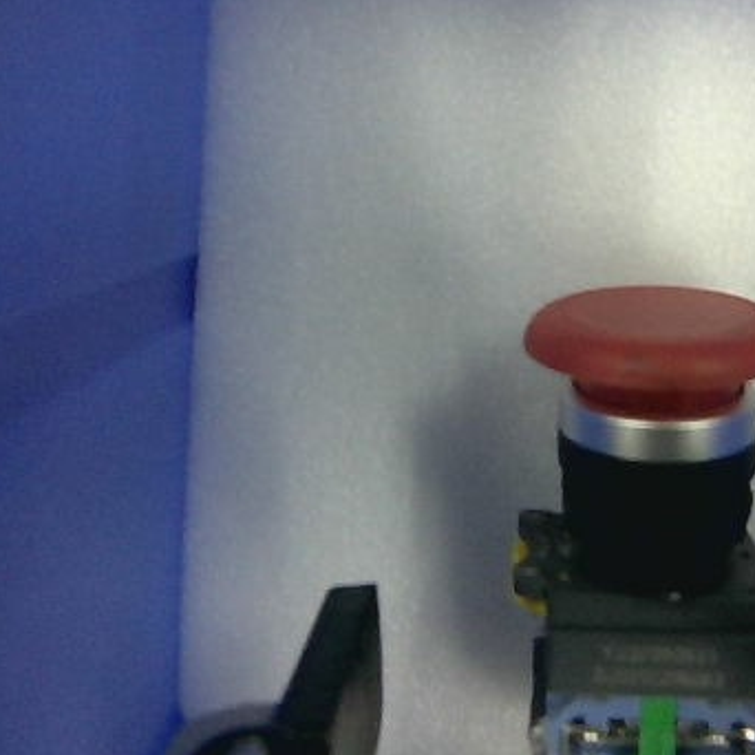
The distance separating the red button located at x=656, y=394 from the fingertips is 4.5 cm.
